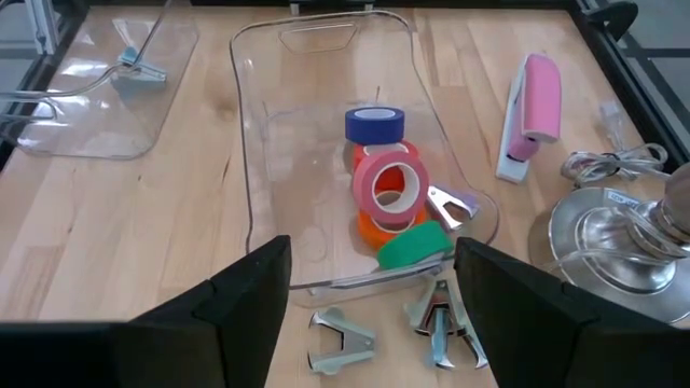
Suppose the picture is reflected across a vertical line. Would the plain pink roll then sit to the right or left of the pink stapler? Right.
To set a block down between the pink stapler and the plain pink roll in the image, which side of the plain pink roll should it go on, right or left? Right.
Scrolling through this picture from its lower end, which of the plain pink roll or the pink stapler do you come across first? The plain pink roll.
